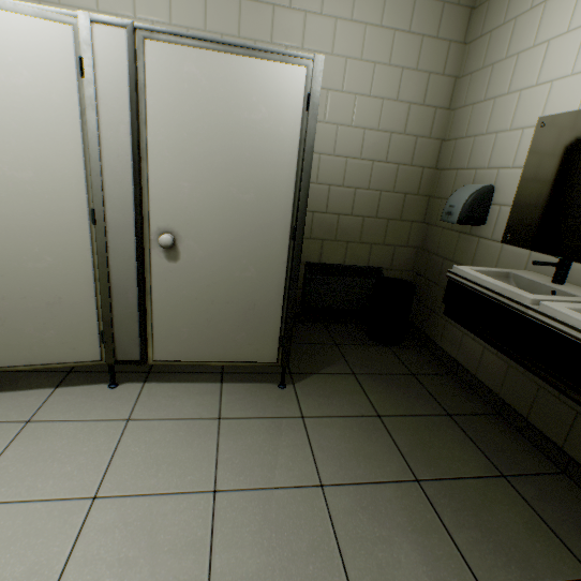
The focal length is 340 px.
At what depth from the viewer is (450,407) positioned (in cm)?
234

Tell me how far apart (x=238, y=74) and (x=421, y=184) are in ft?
7.07

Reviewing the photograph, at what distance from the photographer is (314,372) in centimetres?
261

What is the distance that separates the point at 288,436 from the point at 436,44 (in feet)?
10.8

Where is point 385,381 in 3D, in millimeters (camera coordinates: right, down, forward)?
(723, 694, 2591)

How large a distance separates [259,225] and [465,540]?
1799mm

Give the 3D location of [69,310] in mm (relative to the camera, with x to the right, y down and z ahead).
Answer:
(-1256, 116, 1953)

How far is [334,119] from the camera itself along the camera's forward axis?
9.81 ft

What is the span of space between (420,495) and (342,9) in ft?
11.1

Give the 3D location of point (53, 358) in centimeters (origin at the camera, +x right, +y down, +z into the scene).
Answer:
(-139, 40, 201)

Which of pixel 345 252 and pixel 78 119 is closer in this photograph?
pixel 78 119

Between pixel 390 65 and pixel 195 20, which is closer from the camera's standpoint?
pixel 195 20

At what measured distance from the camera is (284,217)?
2.00m

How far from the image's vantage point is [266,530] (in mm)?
1384

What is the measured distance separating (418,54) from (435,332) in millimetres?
2397

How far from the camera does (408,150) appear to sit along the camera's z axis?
10.4 ft

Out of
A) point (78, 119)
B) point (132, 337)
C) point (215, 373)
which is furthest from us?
point (215, 373)

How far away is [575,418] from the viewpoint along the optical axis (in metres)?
1.84

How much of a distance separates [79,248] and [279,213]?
1103 mm

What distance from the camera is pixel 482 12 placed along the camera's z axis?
9.13 feet

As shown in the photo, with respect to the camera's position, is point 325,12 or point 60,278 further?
point 325,12

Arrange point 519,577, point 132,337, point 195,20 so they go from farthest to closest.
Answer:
1. point 195,20
2. point 132,337
3. point 519,577

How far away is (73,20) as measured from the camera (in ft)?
5.19
